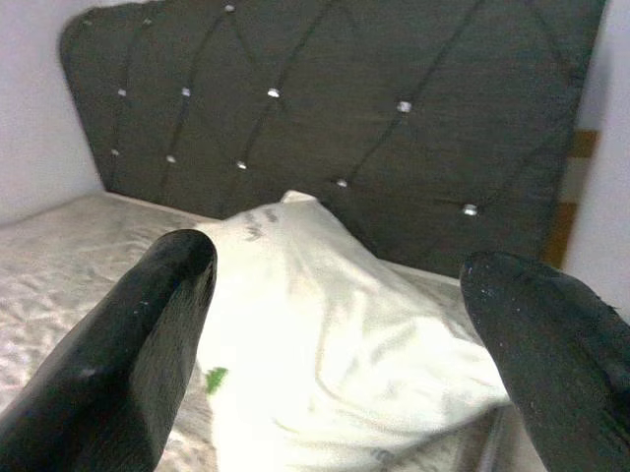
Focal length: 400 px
Q: Along the viewing direction, how far away is the pillow @ (325, 315)? Report lengths in centimetres. Number only.
A: 50.8
Q: Along the viewing direction, how far away is the spot at (482, 53)? Report lengths in centimetres. Number only.
A: 59.6
Q: Along the viewing direction, how far away is the spot at (80, 26)? Report lengths in centimetres. Number only.
A: 105.7
Q: Along the viewing direction, how far away is the spot at (161, 211)? Report lengths in centimetres. Number only.
A: 119.4
Q: Along the viewing direction, how far away is the spot at (183, 345)? Report lengths in centimetres. Number only.
A: 8.2
